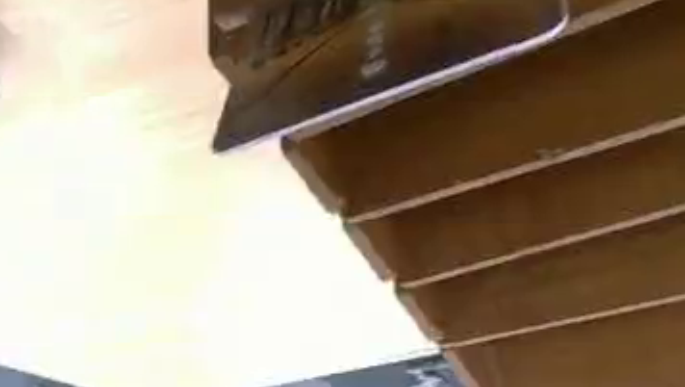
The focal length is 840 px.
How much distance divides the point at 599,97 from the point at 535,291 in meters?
0.059

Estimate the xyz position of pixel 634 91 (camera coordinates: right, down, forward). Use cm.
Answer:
(5.6, -1.9, 16.6)

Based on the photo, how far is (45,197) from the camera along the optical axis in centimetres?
37.2

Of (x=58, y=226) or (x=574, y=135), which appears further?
(x=58, y=226)

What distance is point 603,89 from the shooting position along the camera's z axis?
170mm

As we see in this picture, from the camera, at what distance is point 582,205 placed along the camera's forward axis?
0.188m

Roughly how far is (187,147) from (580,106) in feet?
0.692

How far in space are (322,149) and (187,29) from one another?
0.387ft

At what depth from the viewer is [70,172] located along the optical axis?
0.354 meters

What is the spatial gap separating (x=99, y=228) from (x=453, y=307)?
0.785ft

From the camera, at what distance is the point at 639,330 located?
0.221 m

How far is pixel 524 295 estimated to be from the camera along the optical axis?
21.0 cm

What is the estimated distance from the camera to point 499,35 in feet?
0.369

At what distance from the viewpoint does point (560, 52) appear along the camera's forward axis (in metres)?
0.177

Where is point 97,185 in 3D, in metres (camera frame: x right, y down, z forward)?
(-0.109, -0.003, 0.368)
